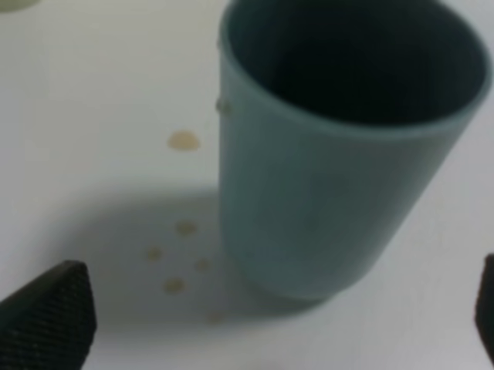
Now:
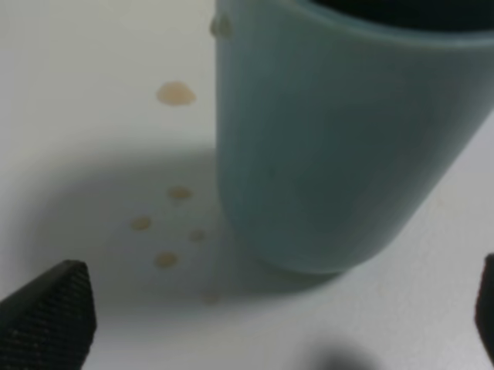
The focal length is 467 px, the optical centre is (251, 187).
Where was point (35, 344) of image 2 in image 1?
on the gripper
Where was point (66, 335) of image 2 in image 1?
on the gripper
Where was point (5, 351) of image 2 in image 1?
on the gripper
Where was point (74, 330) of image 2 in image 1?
on the gripper
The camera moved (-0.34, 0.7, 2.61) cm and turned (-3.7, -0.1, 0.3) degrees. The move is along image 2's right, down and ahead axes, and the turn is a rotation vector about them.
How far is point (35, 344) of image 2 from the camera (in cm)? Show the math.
Same point in image 1: it moves with the camera, so can't triangulate
Depth ≈ 8.3 cm
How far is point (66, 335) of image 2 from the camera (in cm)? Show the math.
Same point in image 1: it moves with the camera, so can't triangulate
Depth ≈ 8.8 cm
